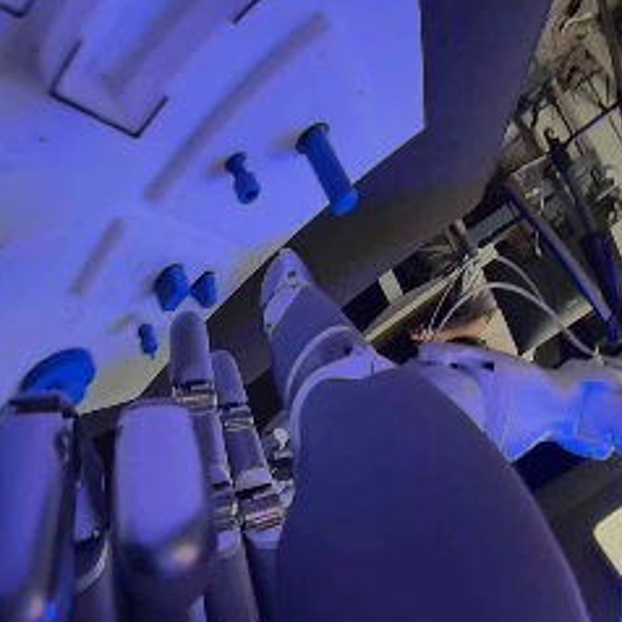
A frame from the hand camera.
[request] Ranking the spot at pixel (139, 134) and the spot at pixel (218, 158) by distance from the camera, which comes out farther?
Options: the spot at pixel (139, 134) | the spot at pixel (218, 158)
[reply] the spot at pixel (218, 158)
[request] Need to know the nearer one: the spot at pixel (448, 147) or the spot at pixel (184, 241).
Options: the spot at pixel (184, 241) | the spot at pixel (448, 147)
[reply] the spot at pixel (184, 241)
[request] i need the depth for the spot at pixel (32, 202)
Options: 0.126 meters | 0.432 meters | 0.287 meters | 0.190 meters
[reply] 0.126 meters
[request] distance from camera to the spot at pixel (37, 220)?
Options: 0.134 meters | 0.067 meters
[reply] 0.134 meters
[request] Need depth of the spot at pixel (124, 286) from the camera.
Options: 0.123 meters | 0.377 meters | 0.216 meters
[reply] 0.216 meters
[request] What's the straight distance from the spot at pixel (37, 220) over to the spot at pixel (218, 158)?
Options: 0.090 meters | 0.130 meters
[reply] 0.090 meters
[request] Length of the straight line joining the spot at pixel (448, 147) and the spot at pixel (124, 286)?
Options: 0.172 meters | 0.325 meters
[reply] 0.325 meters
